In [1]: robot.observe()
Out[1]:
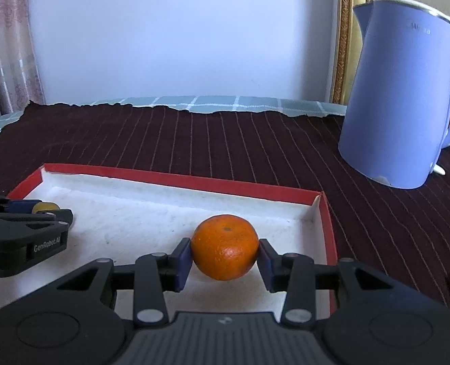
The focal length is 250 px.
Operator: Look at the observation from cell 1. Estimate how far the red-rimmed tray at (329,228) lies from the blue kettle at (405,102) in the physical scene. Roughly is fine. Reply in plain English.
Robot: The distance from the blue kettle at (405,102) to the red-rimmed tray at (329,228) is 18 centimetres.
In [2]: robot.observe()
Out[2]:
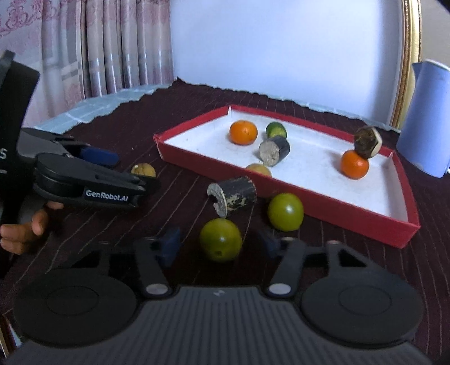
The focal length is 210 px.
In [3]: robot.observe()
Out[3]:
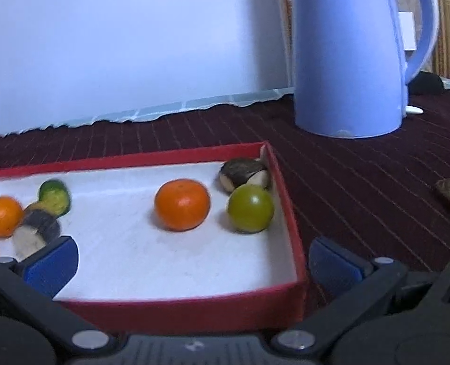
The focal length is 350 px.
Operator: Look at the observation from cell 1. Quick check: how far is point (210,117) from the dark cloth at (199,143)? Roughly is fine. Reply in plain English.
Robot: A straight line from point (210,117) to the dark cloth at (199,143) would be 9 centimetres long.
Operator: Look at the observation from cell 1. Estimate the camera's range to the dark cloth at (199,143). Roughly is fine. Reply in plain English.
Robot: The distance from the camera to the dark cloth at (199,143) is 34 centimetres.
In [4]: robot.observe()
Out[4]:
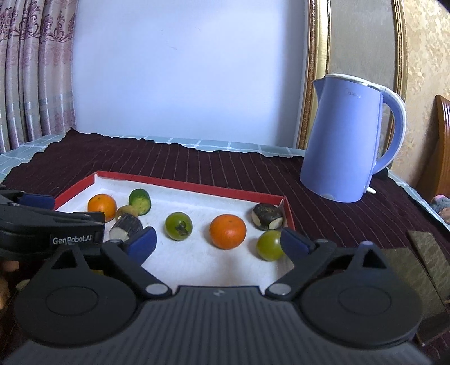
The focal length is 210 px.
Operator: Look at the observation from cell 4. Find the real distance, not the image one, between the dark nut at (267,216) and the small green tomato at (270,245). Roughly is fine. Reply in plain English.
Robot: The distance of the dark nut at (267,216) from the small green tomato at (270,245) is about 5 centimetres.
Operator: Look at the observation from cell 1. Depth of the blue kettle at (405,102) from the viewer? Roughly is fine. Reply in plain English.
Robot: The blue kettle at (405,102) appears at a camera distance of 22 centimetres.
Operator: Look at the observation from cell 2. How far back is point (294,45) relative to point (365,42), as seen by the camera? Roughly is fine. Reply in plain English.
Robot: Point (294,45) is more remote from the camera than point (365,42) by 19 centimetres.
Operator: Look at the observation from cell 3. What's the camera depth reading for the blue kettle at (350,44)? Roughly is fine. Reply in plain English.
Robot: Along the camera's viewing axis, the blue kettle at (350,44) is 36 centimetres out.
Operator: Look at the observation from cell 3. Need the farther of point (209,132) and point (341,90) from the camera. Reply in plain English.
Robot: Ranking point (209,132) and point (341,90) by depth, the farther comes out as point (209,132).
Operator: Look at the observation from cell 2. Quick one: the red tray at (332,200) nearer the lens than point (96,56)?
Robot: Yes.
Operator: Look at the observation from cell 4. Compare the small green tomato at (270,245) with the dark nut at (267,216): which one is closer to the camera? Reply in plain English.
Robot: Of the small green tomato at (270,245) and the dark nut at (267,216), the one in front from the camera's view is the small green tomato.
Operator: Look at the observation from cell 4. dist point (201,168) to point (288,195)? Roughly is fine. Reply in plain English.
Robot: The vector from point (201,168) to point (288,195) has a length of 18 centimetres.
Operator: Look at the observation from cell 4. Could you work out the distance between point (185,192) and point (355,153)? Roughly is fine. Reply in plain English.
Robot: From point (185,192) to point (355,153) it is 29 centimetres.
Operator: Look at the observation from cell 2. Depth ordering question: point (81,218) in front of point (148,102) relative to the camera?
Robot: Yes.
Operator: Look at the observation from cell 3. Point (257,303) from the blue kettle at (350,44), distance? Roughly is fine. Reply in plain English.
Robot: Point (257,303) and the blue kettle at (350,44) sit about 32 centimetres from each other.
